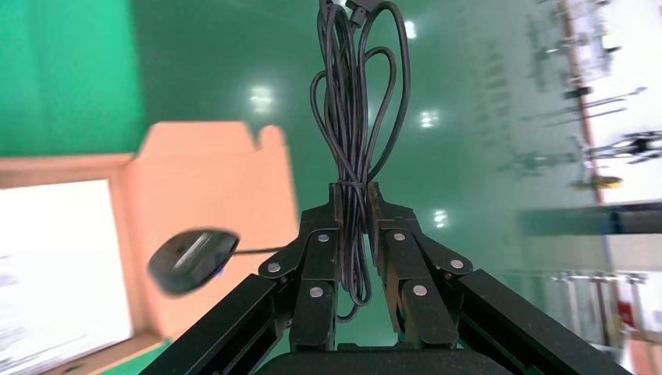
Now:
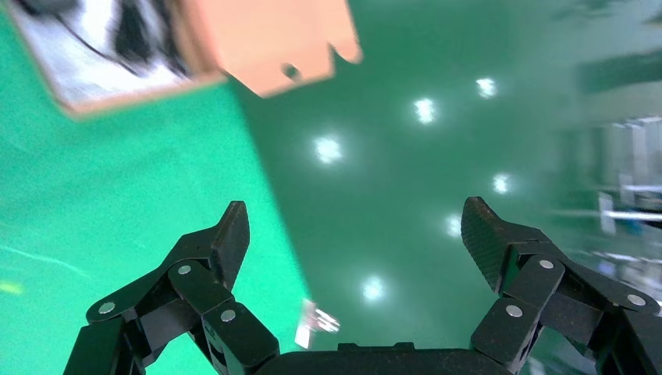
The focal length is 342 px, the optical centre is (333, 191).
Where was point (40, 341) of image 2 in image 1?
out of view
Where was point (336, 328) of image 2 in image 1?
out of view
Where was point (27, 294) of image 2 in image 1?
out of view
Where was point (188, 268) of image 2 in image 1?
on the gripper
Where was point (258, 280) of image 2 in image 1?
out of view
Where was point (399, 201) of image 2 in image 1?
out of view
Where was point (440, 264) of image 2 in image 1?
out of view
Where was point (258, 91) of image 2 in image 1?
hidden
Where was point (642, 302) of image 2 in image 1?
on the gripper
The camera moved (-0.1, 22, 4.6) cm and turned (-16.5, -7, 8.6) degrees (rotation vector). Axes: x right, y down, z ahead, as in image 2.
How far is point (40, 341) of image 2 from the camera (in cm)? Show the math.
Same point in image 1: out of view, so can't triangulate
Estimated depth ≈ 35.9 cm
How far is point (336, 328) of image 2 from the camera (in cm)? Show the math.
Same point in image 1: out of view, so can't triangulate
Estimated depth ≈ 59.7 cm
